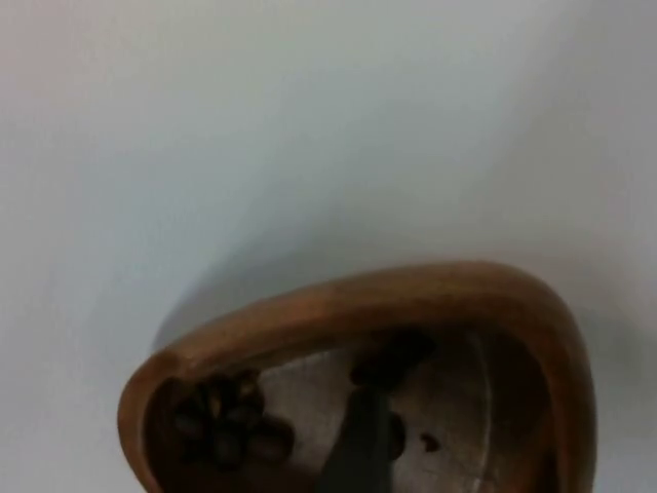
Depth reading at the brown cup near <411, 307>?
Approx. 11.4 cm
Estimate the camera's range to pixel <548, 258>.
Approx. 13.3 cm
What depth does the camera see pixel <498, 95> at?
Approx. 13.1 cm
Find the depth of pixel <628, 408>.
Approx. 13.5 cm
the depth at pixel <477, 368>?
Approx. 12.5 cm
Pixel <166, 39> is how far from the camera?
Approx. 13.7 cm
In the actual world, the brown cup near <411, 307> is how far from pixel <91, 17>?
Approx. 9.4 cm
